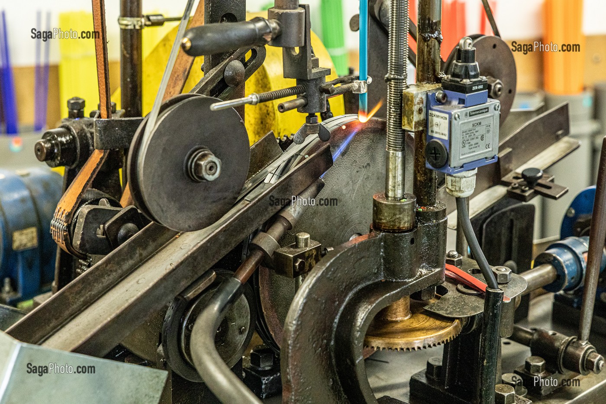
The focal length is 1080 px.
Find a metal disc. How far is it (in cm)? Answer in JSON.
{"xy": [336, 216], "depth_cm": 100.5}
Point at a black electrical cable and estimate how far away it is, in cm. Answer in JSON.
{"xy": [474, 244], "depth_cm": 89.3}
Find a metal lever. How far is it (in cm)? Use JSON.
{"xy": [228, 36], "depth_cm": 83.1}
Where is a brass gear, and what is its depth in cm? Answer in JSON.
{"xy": [410, 328], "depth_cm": 89.6}
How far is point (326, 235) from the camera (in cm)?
100.3
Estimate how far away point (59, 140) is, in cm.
113.4
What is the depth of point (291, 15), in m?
0.886
